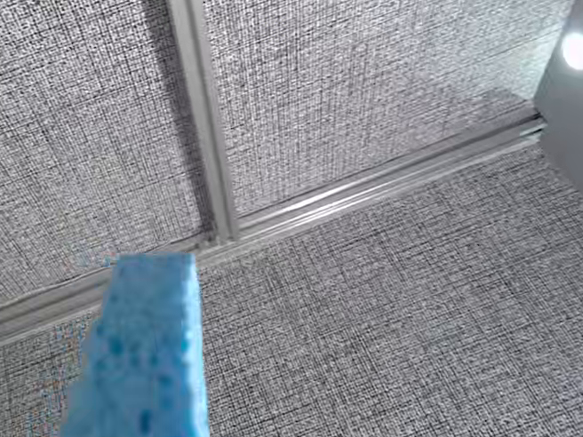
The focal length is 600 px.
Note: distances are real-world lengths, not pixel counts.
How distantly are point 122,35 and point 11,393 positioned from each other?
19.23 inches

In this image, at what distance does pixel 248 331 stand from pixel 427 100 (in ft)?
1.185

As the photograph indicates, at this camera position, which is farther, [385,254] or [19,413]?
[385,254]

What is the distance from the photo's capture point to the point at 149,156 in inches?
26.62

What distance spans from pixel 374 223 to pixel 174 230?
27.5 cm

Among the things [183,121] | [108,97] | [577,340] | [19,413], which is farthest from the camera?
[577,340]

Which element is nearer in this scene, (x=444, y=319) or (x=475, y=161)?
(x=444, y=319)

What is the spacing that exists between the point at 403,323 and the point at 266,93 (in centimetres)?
32.6

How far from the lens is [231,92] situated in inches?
25.78

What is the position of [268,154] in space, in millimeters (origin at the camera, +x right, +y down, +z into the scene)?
(-33, -76, 763)

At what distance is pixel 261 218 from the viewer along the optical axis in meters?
0.841

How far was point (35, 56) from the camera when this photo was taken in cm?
51.0

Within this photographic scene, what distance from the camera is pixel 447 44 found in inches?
30.06

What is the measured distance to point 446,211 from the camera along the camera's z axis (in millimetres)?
886

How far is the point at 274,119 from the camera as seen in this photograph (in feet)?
2.358

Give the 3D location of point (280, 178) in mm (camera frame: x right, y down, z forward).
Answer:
(-21, -50, 811)

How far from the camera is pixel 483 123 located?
3.032ft

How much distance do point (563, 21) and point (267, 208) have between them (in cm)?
41.9

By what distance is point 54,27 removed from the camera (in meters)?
0.499

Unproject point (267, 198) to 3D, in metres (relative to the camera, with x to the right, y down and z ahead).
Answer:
(-0.038, -0.026, 0.830)

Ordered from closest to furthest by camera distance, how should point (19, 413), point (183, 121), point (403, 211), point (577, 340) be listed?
point (183, 121) → point (19, 413) → point (577, 340) → point (403, 211)

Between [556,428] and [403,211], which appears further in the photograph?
[403,211]

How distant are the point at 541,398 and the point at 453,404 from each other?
94mm
